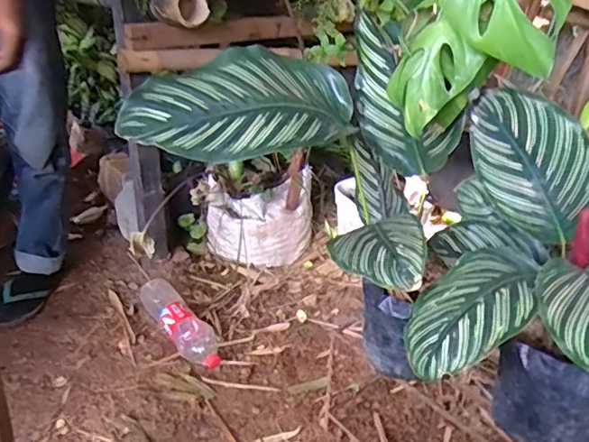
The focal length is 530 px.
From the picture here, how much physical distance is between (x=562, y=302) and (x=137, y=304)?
1135 mm

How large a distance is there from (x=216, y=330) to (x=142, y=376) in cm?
20.8

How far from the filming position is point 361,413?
1.124 metres

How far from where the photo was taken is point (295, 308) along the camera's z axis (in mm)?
1421

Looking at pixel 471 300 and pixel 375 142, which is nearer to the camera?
pixel 471 300

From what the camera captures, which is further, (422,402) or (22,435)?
(422,402)

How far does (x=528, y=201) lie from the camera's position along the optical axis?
65.9 cm

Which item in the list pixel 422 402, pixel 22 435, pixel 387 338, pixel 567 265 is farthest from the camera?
pixel 422 402

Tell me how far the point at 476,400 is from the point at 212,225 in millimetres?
880

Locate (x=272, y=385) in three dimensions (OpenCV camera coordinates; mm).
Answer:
(-48, 368, 1187)

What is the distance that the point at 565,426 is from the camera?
665 millimetres

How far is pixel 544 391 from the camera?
0.662 metres

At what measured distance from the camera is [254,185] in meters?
1.530

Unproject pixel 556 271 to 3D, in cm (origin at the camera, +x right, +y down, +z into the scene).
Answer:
(28.0, 5.4, 57.0)

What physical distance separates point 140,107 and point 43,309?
952 millimetres

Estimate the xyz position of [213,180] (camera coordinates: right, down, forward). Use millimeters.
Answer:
(-233, -115, 1524)

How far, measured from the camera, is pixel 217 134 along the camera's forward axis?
0.607 metres

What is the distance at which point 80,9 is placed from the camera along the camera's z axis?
202.2cm

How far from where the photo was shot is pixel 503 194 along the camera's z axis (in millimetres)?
670

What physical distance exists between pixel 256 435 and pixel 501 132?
766mm

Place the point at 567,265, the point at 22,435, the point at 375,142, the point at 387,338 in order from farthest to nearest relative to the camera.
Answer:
the point at 22,435 > the point at 387,338 > the point at 375,142 > the point at 567,265

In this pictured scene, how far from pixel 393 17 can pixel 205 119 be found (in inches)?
9.57

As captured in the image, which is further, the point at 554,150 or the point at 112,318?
the point at 112,318
